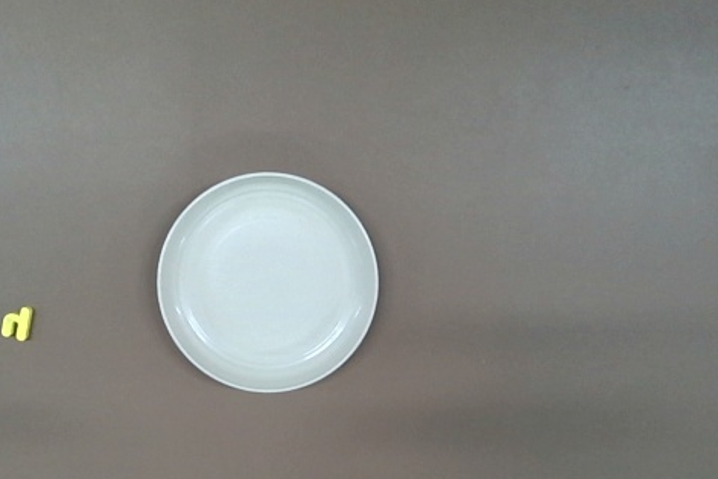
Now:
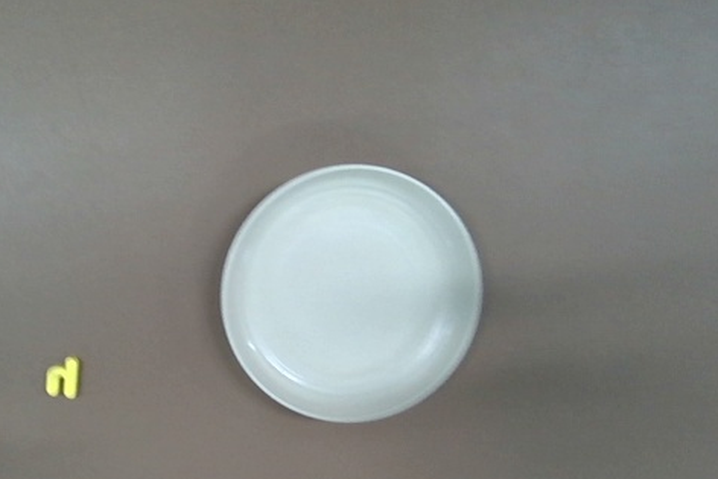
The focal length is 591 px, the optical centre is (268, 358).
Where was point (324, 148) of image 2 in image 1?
[261, 155]
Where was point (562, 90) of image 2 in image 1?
[466, 134]
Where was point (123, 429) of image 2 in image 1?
[64, 375]
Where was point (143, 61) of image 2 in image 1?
[115, 61]
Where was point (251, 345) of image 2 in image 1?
[180, 316]
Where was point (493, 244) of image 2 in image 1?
[397, 256]
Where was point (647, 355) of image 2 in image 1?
[519, 368]
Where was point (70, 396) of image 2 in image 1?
[21, 339]
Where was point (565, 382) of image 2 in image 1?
[447, 383]
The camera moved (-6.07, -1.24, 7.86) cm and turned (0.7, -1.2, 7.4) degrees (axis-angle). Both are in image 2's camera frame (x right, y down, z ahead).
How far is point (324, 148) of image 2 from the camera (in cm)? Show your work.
In image 1: (261, 155)
Lens distortion: small
With the camera's turn undone = (261, 155) rotated by (-0.7, 1.2, -7.4) degrees = (248, 165)
Shift in x = 248 − 324 = -76 px
Pixels from centre = 248 − 268 = -20 px
Depth = (focal length × move right − pixels from centre × move ahead) ÷ shift = (591 × (-6.07) − (-20) × 7.86) ÷ (-76) = (-3587.37 − (-157.2)) ÷ (-76) = -3430.17 ÷ (-76) = 45.1 cm
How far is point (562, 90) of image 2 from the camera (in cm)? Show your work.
In image 1: (466, 134)
Lens distortion: small
With the camera's turn undone = (466, 134) rotated by (-0.7, 1.2, -7.4) degrees = (449, 116)
Shift in x = 449 − 562 = -113 px
Pixels from centre = 449 − 268 = 181 px
Depth = (focal length × move right − pixels from centre × move ahead) ÷ shift = (591 × (-6.07) − 181 × 7.86) ÷ (-113) = (-3587.37 − 1422.66) ÷ (-113) = -5010.03 ÷ (-113) = 44.3 cm
